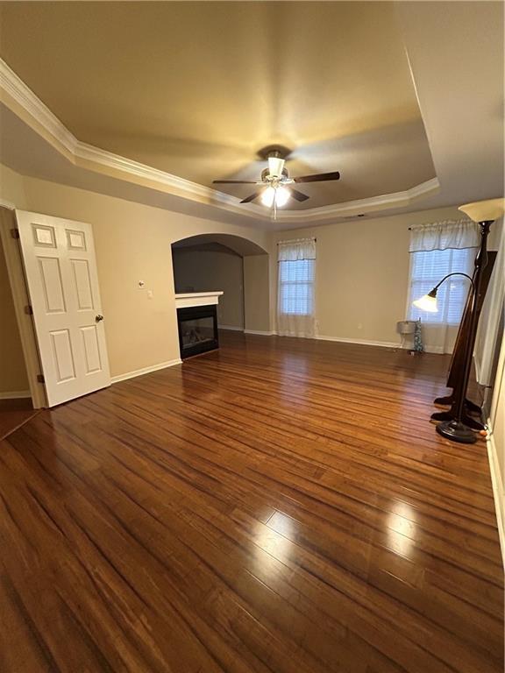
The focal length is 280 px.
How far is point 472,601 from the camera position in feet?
3.91

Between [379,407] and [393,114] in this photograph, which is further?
[379,407]

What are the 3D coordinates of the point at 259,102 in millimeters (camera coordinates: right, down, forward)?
(59, -1837, 2184)

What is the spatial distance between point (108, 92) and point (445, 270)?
17.1ft

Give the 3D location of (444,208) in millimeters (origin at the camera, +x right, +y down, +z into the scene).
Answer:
(3261, -2162, 4707)

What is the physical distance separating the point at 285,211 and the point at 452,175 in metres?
2.97

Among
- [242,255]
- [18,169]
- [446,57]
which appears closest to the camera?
[446,57]

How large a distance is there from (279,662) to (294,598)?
0.23 meters

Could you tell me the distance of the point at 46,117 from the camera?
2.24 metres

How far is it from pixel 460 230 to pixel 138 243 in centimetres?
509

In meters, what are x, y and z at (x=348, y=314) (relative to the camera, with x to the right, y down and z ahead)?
(2.07, -0.48, 5.99)

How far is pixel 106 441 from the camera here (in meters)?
2.44

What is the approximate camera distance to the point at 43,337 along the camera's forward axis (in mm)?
3002

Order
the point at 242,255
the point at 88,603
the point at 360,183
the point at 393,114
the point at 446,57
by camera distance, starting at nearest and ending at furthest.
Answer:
the point at 88,603, the point at 446,57, the point at 393,114, the point at 360,183, the point at 242,255

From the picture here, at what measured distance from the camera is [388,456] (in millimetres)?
2168

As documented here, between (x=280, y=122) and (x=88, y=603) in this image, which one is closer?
(x=88, y=603)

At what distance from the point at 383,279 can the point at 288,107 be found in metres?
4.03

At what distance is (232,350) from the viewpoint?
5594 millimetres

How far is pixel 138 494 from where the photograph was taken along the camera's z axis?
5.98 feet

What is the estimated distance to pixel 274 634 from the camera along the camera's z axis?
1089 mm

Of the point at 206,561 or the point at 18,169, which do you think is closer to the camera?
the point at 206,561

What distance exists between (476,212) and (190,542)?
117 inches

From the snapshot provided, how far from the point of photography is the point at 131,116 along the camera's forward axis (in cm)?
235
